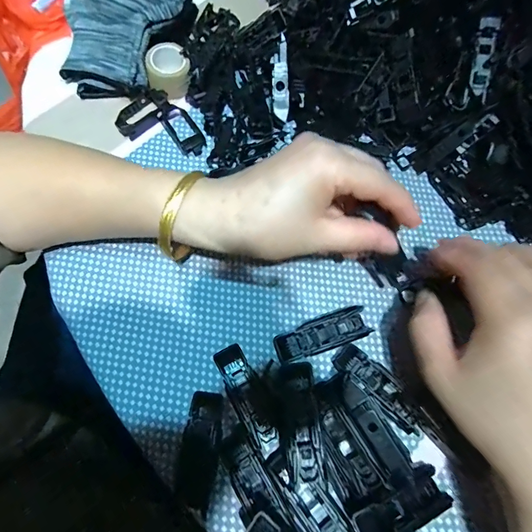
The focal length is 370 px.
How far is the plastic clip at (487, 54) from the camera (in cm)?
27.5
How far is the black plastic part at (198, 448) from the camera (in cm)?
23.2
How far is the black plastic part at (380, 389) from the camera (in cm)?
24.0
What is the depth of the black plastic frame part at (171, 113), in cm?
30.7
